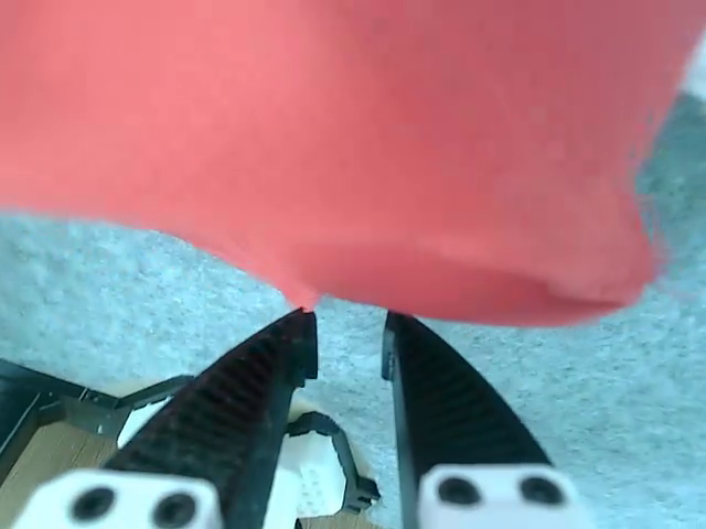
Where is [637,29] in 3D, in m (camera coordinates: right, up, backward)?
(0.051, 0.040, -0.088)

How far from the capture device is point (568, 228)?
0.389 feet

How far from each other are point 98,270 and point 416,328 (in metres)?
0.109

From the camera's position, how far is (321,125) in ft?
0.367

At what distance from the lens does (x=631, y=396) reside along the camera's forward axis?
16.6 cm

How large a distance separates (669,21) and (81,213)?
148 mm

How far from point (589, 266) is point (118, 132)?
120 millimetres

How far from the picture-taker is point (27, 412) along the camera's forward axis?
0.743 feet

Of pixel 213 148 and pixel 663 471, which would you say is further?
pixel 663 471

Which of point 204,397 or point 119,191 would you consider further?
point 119,191

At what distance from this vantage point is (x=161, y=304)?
17.5cm

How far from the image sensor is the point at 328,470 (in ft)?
0.704

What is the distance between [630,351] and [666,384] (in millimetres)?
22

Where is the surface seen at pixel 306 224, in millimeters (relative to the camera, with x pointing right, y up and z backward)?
(-11, 9, -130)

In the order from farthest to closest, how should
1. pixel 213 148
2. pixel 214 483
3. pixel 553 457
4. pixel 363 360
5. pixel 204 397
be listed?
pixel 553 457
pixel 363 360
pixel 213 148
pixel 204 397
pixel 214 483

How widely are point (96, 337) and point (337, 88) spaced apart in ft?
0.489

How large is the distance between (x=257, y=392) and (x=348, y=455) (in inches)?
5.67

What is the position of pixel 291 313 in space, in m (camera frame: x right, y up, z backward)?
(-0.015, -0.015, -0.135)

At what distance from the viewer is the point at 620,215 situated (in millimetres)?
116

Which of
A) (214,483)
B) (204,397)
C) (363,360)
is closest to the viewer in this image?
(214,483)

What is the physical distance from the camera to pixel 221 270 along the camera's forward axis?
0.157 metres

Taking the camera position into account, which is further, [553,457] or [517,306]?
[553,457]

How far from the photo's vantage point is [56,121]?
4.82 inches
